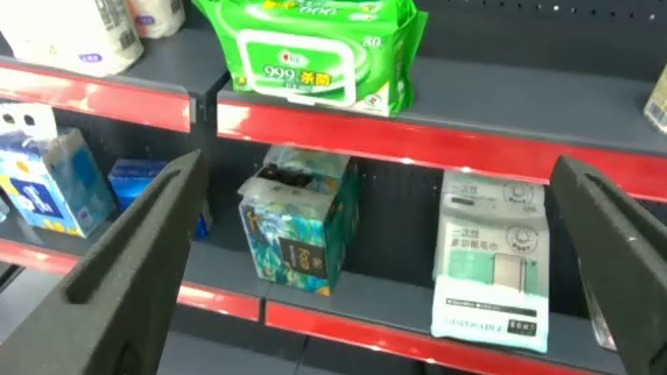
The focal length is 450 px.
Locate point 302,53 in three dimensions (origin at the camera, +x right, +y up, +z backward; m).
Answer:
(-0.027, 0.120, -0.406)

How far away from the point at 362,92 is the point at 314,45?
6.1cm

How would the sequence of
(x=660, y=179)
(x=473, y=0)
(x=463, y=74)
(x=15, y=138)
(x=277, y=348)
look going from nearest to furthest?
1. (x=660, y=179)
2. (x=463, y=74)
3. (x=473, y=0)
4. (x=15, y=138)
5. (x=277, y=348)

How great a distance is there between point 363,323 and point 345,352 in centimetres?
36.5

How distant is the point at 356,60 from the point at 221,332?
0.861 m

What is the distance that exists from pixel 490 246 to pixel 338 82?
42.0 cm

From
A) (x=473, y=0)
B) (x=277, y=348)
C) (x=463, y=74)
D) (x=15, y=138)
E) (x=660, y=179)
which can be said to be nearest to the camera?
(x=660, y=179)

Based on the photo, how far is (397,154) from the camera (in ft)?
1.483

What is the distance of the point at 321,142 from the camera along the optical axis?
0.466 metres

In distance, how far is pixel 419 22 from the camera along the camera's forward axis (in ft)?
1.286

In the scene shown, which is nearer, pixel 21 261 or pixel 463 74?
pixel 463 74

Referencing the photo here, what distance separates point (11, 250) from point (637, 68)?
1053 millimetres

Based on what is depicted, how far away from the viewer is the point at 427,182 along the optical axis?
86.7 cm

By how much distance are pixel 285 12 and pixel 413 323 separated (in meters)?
0.503

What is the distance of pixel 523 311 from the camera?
66.9cm

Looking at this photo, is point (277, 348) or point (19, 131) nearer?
point (19, 131)

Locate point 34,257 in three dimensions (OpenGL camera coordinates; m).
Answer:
(-0.549, -0.128, -0.847)

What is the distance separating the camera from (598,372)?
0.652 meters

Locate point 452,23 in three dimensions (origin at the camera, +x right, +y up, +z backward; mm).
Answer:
(163, 225, -613)

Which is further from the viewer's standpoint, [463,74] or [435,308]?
[435,308]

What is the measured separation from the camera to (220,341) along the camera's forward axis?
3.467ft

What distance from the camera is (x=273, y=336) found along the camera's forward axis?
1.064m

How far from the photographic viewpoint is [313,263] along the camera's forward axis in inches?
27.25
